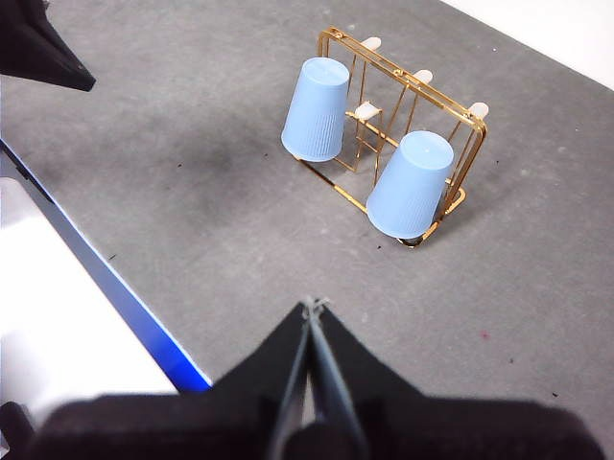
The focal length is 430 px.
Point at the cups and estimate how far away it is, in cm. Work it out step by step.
Pixel: (316, 107)
Endpoints: (306, 160), (332, 58)
Size in the image = √((332 - 306)² + (160 - 58)²) = 105 px
Physical size ≈ 12.4 cm
Depth = focal length · physical size / size in the image = 430 · 12.4 / 105 = 50.8 cm
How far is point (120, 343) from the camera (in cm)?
46.9
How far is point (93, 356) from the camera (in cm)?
46.0
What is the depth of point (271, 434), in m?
0.07
